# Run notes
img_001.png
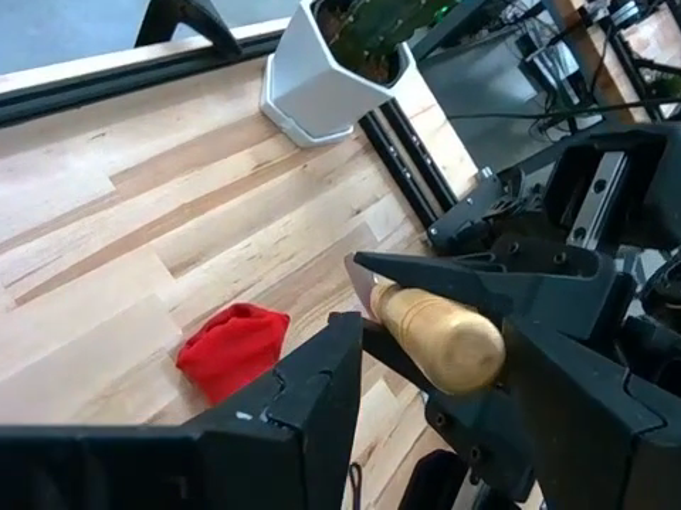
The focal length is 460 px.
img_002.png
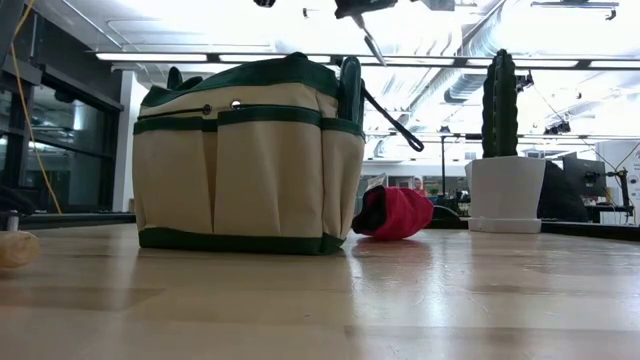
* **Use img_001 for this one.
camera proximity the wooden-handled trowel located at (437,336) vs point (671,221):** wooden-handled trowel located at (437,336)
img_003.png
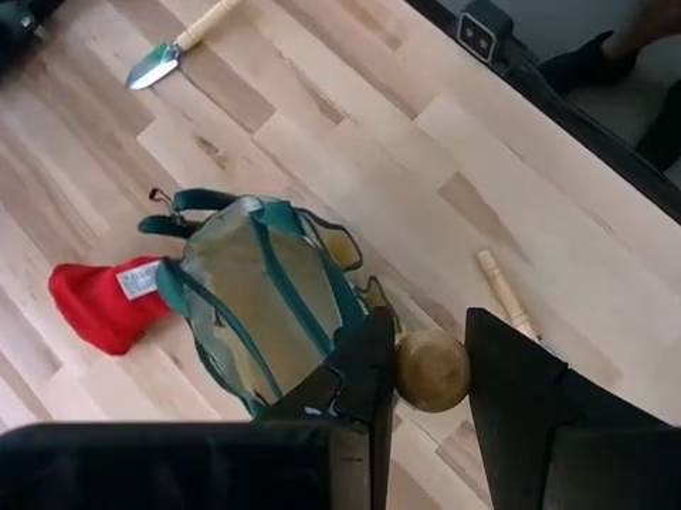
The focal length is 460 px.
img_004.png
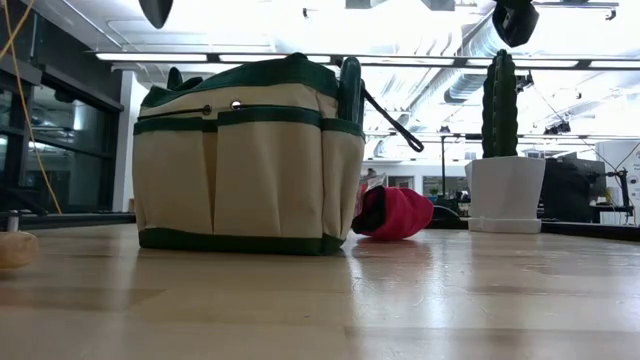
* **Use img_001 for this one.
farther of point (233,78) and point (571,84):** point (571,84)
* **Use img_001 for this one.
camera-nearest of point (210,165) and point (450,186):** point (210,165)
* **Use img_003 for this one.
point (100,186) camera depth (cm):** 54.9
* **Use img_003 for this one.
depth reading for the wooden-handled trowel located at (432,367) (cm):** 8.9
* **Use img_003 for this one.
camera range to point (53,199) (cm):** 55.9
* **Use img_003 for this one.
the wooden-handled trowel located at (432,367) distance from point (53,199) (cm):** 59.0
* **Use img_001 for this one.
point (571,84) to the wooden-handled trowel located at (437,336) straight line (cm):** 274.5
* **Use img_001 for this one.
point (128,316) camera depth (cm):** 43.1
